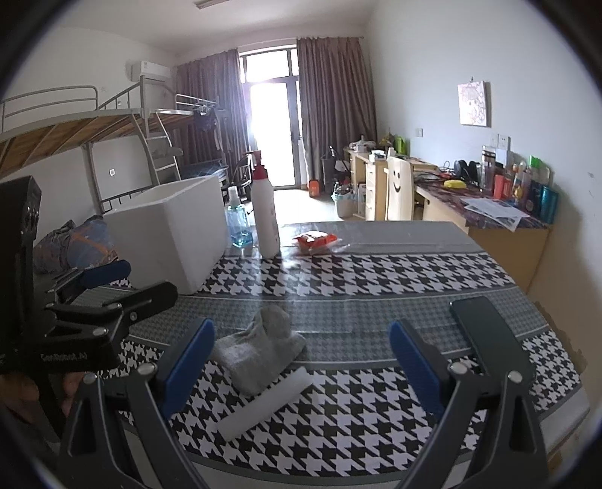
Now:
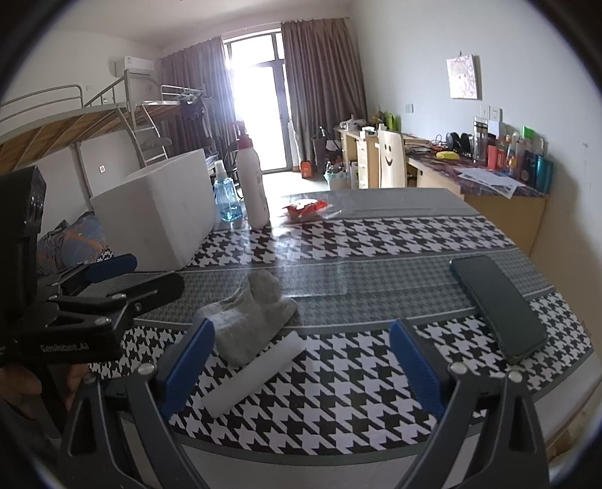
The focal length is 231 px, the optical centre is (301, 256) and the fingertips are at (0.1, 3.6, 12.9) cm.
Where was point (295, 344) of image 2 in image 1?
[303, 379]
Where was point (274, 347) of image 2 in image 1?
[284, 380]
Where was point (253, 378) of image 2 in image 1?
[264, 408]
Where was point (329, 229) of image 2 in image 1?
[337, 264]
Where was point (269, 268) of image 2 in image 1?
[279, 301]
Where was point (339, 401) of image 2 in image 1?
[341, 431]
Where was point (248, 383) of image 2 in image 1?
[259, 412]
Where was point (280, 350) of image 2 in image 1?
[289, 383]
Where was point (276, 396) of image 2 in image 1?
[284, 424]
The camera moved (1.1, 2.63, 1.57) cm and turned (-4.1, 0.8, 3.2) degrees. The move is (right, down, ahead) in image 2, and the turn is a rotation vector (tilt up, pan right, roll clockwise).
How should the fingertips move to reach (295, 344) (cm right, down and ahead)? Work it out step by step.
Match in image 1: (303, 379)
Lens distortion: too large to triangulate
Estimated depth ~ 19.4 cm
Right of the camera ~ -0.5 cm
Down from the camera ~ 7.8 cm
From the fingertips = (right, down, depth) - fingertips = (-0.5, 7.8, 19.4) - (0.1, 3.6, 12.9) = (-0.6, 4.2, 6.5) cm
Would the fingertips close on that exact spot? no
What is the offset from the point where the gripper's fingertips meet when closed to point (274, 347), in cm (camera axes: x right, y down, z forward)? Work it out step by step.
Match in image 1: (284, 380)
Lens distortion: noticeable, but triangulation still works here
With the camera's turn undone = (284, 380) rotated by (4.1, -0.8, -3.2) degrees = (288, 360)
Parallax in x = 288 - 274 = 14 px
Pixels from centre = 288 - 301 = -13 px
Depth = (focal length * move right - pixels from centre * move ahead) / parallax = (231 * 1.1 - (-13) * 1.57) / 14 = (254.1 - (-20.41)) / 14 = 274.51 / 14 = 19.6 cm
Right of the camera ~ -2.4 cm
Down from the camera ~ 8.2 cm
From the fingertips = (right, down, depth) - fingertips = (-2.4, 8.2, 19.6) - (0.1, 3.6, 12.9) = (-2.5, 4.6, 6.7) cm
Would the fingertips close on that exact spot? no
